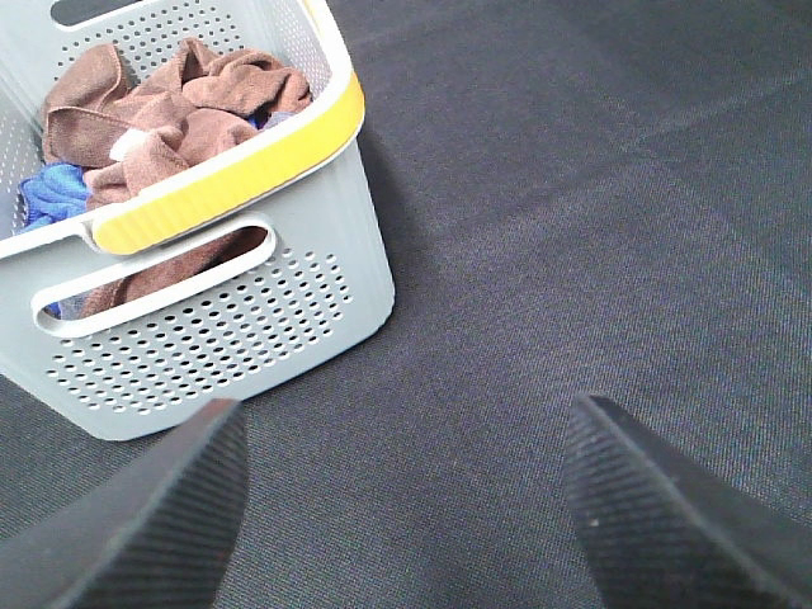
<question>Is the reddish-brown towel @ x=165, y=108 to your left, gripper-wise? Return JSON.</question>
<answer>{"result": true}</answer>
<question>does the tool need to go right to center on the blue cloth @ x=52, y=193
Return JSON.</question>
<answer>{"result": false}</answer>
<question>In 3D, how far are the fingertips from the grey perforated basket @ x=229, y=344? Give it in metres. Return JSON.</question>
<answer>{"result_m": 0.274}</answer>
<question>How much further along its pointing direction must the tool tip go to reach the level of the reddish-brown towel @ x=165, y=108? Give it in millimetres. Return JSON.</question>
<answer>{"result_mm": 407}</answer>
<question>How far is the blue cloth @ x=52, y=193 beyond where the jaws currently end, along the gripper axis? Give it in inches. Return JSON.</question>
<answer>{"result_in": 14.3}</answer>
